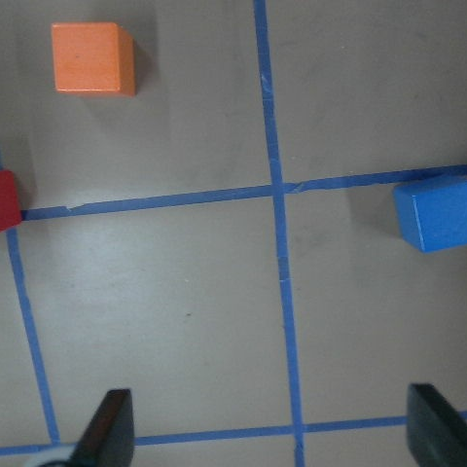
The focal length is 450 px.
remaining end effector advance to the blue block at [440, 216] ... 19.9 centimetres
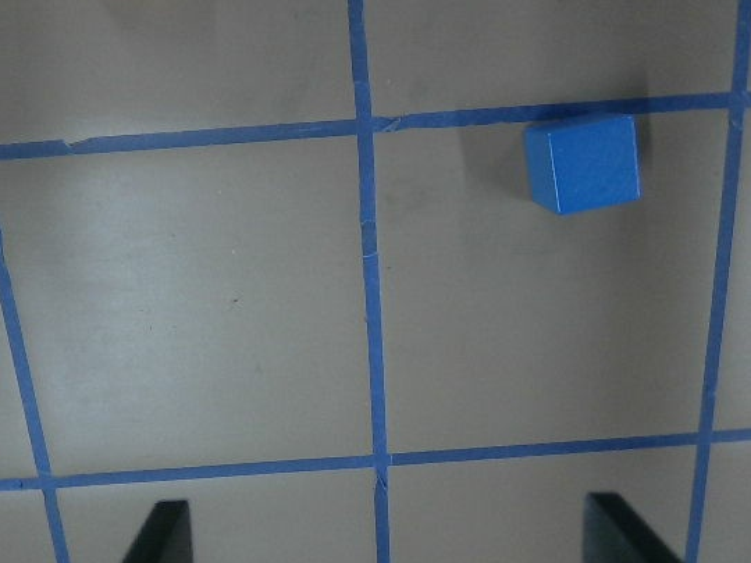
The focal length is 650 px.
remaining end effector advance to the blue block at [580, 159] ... 21.9 centimetres
